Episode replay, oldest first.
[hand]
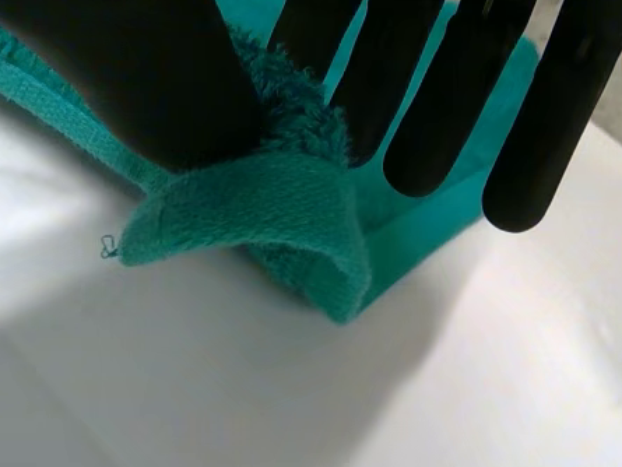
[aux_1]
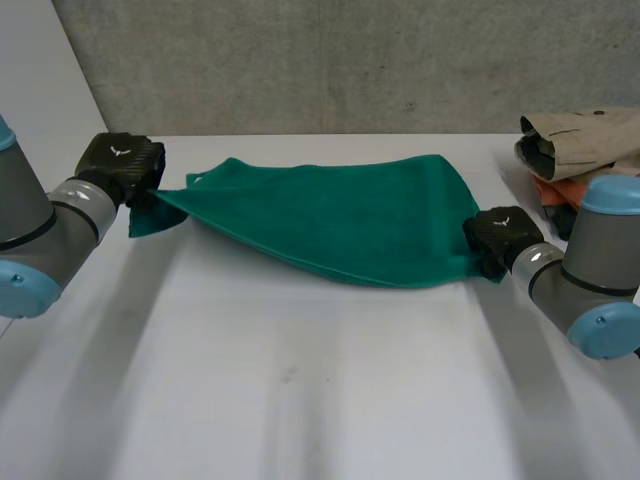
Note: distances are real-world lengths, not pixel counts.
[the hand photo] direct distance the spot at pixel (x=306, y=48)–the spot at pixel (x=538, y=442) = 5.1 inches.
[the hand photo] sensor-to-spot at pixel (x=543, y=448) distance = 6.2 inches.
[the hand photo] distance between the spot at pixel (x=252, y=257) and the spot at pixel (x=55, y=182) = 2.3 inches.
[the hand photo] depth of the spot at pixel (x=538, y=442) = 6.3 inches.
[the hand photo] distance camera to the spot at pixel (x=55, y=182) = 6.1 inches.
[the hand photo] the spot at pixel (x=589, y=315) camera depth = 8.6 inches.
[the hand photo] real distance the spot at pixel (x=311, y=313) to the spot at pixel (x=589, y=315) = 5.0 inches.
